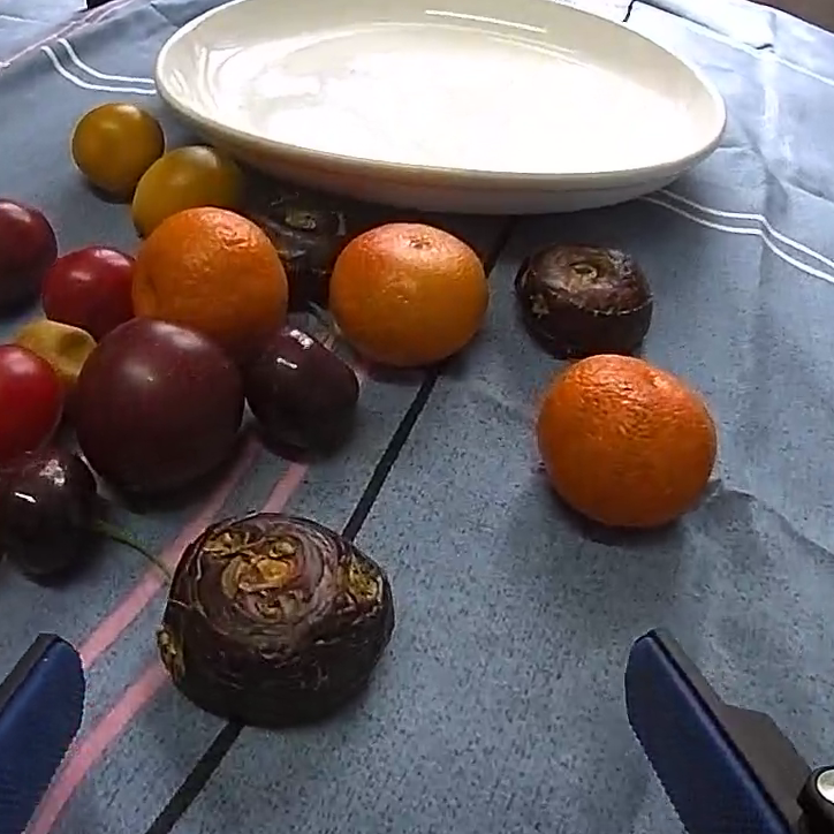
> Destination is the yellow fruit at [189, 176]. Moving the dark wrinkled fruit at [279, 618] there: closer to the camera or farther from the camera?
Farther.
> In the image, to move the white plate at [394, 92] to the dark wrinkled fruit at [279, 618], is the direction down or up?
Down.
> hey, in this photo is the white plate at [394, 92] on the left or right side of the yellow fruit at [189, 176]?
Right.
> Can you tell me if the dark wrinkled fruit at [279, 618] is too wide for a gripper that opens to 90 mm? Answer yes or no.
No.
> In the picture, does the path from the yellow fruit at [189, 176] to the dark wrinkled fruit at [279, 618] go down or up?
Down.
